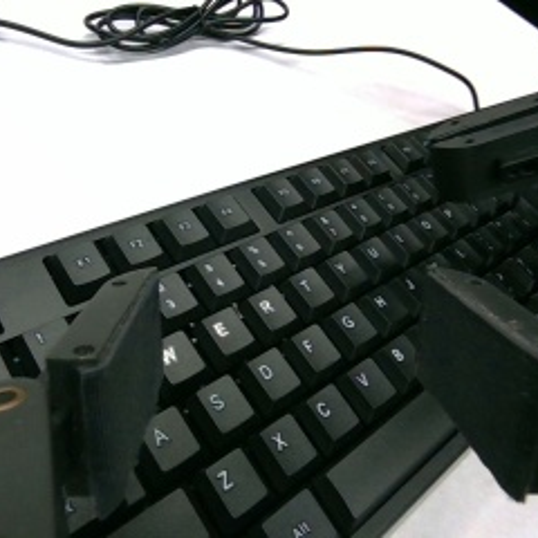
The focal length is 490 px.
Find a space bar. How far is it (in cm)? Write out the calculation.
Location: (357, 487)
Edges: (366, 441), (402, 481)
Apparent size = √((402 − 366)² + (481 − 441)²) = 54 px
True size ≈ 1.6 cm
Depth = focal length × true size / apparent size = 490 × 1.6 / 54 = 14.5 cm
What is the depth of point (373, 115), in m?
0.301
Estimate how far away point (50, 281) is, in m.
0.148
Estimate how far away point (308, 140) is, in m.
0.265
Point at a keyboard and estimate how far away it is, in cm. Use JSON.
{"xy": [301, 438], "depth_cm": 14.1}
